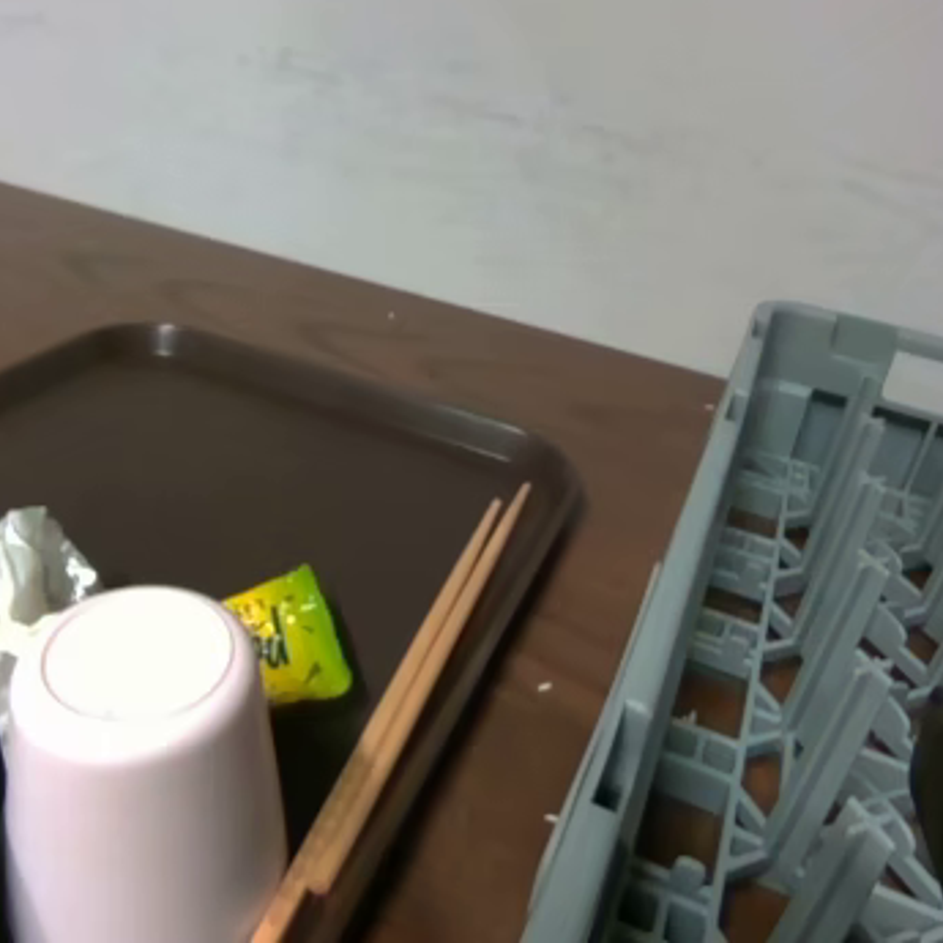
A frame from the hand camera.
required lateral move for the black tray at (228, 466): left
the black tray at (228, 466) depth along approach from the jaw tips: 32 cm
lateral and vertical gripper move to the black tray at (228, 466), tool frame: left by 12 cm, then down by 12 cm
